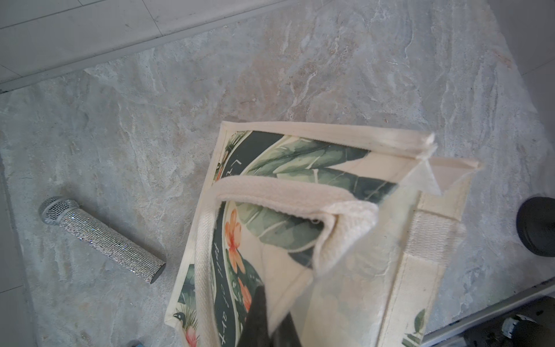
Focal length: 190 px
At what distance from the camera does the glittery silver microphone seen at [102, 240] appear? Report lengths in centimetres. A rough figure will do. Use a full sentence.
From where the picture was taken, the glittery silver microphone seen at [102, 240] is about 33 centimetres away.
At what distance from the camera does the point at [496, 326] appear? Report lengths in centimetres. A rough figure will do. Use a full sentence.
From where the picture was taken, the point at [496, 326] is about 38 centimetres away.
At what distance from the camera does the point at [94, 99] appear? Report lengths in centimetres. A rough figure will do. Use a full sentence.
From where the picture was taken, the point at [94, 99] is about 38 centimetres away.
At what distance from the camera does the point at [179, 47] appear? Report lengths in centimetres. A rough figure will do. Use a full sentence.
From where the picture was taken, the point at [179, 47] is about 40 centimetres away.
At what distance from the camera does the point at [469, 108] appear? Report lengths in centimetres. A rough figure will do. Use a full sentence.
From where the picture was taken, the point at [469, 108] is about 43 centimetres away.
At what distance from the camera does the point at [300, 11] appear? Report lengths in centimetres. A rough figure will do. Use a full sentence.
From where the picture was taken, the point at [300, 11] is about 42 centimetres away.
